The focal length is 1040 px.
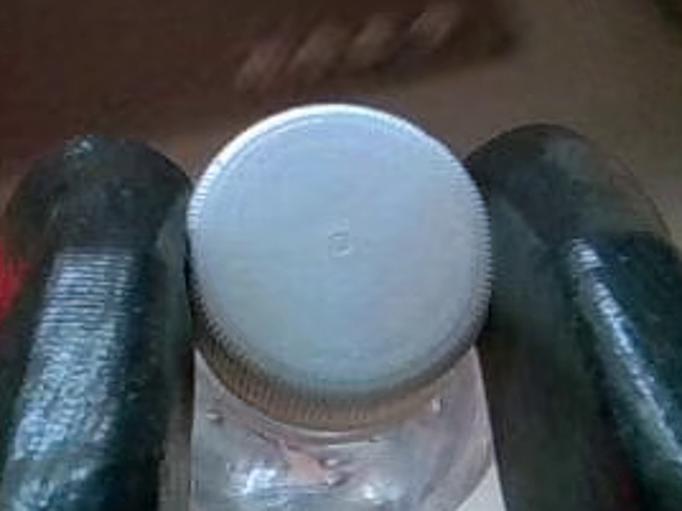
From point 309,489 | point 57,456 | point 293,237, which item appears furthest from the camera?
point 309,489

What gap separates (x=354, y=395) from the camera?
0.087m

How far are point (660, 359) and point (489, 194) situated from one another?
0.031 meters

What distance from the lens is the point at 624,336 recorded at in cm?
7.0

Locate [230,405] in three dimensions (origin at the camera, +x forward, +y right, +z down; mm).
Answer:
(104, -11, 15)

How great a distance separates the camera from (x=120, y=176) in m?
0.087

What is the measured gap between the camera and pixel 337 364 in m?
0.086

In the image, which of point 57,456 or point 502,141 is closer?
point 57,456

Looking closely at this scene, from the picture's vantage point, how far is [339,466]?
0.112 metres

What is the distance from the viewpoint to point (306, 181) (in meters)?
0.090

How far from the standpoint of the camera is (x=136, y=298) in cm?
7.1

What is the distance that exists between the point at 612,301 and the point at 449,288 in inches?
0.73

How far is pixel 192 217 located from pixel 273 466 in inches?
1.37

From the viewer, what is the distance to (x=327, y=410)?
88 mm

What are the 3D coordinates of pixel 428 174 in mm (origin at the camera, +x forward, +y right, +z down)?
(92, 8, -7)

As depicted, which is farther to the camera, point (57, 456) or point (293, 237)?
point (293, 237)
